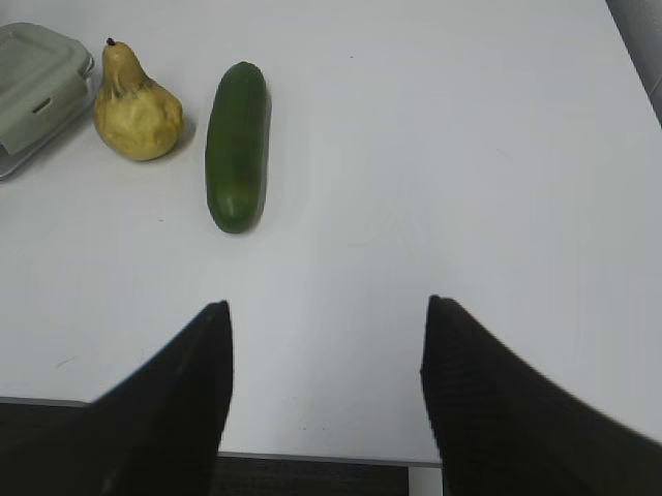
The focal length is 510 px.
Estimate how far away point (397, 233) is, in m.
0.391
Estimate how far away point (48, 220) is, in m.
0.396
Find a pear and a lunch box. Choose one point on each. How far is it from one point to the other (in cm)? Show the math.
Pear: at (134, 110), depth: about 38.6 cm
Lunch box: at (36, 88), depth: about 39.8 cm
Gap across the image: about 8.3 cm
Depth gap = 39.8 - 38.6 = 1.2 cm
Distance = sqrt(gap across the image^2 + depth gap^2) = sqrt(8.3^2 + 1.2^2) = 8.4 cm
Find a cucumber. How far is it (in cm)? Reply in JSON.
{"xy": [237, 146], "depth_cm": 38.9}
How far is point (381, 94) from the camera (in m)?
0.482
